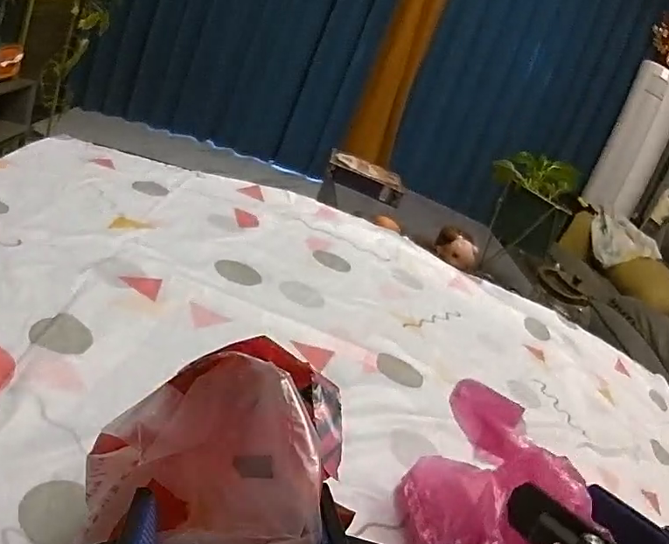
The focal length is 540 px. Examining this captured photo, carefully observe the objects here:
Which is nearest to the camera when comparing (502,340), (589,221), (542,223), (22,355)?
(22,355)

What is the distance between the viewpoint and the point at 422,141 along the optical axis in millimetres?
3064

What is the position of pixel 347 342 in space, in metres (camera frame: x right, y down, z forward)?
(0.008, 0.042, 0.319)

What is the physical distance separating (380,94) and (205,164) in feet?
3.522

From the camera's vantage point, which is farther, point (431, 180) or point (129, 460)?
point (431, 180)

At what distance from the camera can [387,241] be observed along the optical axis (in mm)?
496

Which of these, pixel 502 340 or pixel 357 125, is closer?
pixel 502 340

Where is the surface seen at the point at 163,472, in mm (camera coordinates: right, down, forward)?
(-34, 41, 99)

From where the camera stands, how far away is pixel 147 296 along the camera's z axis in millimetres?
278

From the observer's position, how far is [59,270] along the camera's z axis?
0.266 m

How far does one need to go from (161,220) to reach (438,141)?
2.891 meters

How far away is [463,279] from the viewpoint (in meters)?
0.503

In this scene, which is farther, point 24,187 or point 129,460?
point 24,187

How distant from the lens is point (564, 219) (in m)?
1.286

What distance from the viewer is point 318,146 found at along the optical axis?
304.1cm

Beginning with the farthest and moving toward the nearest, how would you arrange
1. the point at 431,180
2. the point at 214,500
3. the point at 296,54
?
the point at 431,180 > the point at 296,54 > the point at 214,500

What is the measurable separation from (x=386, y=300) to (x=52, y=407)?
0.263 m

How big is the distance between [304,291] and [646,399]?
401 mm

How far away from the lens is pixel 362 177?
1.661 metres

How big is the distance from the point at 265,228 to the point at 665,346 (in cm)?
180.7

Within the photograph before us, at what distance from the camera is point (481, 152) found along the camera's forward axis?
10.178 feet

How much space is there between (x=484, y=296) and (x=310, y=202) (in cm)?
18.5

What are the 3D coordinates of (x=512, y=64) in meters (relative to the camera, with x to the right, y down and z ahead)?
(1.083, -1.253, 2.893)
